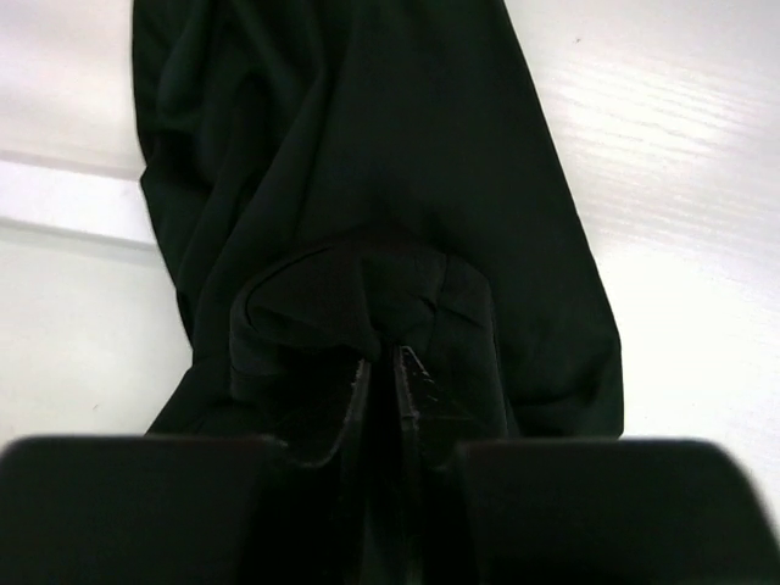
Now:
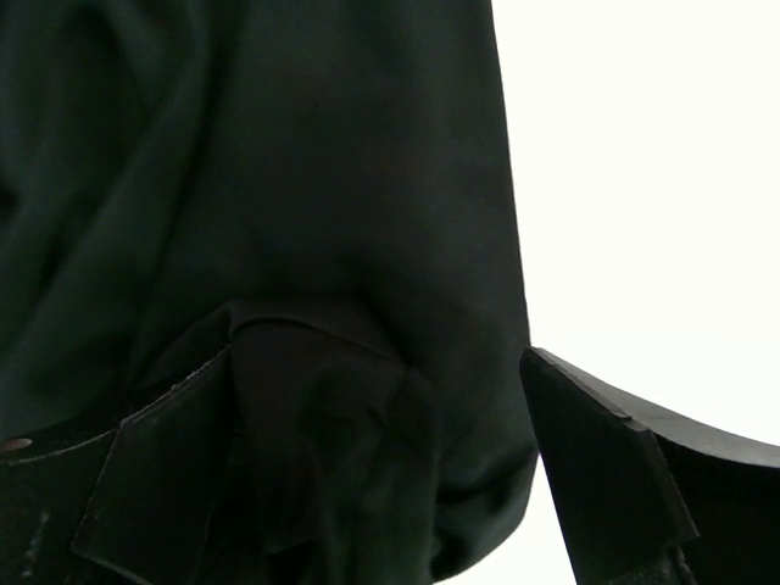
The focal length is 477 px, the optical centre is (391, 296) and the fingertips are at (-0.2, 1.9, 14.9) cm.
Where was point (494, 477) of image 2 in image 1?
[581, 378]
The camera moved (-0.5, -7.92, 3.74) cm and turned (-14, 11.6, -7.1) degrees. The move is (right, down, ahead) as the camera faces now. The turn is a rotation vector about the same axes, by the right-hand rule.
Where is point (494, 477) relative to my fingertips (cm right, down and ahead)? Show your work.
Same point in image 1: (581, 378)
Lens distortion: small
Corrected for the turn = (581, 378) rotated by (14, -11.6, 7.1) degrees = (470, 275)
Shift in y = 275 - 477 = -202 px
Pixels from centre = 275 - 296 = -21 px
Depth = (focal length × move down - pixels from centre × move ahead) / shift = (477 × (-7.92) - (-21) × 3.74) / (-202) = (-3777.84 - (-78.54)) / (-202) = -3699.3 / (-202) = 18.3 cm
Right of the camera = (x - centre x) × depth / focal length = (494 - 391) × 18.3 / 477 = 4.0 cm
Down from the camera = (y - centre y) × depth / focal length = (477 - 296) × 18.3 / 477 = 6.9 cm
Offset = (right, down, depth) - fingertips = (4.0, 6.9, 18.3) - (-0.2, 1.9, 14.9) = (4.2, 5.0, 3.4) cm
Between the fingers? no
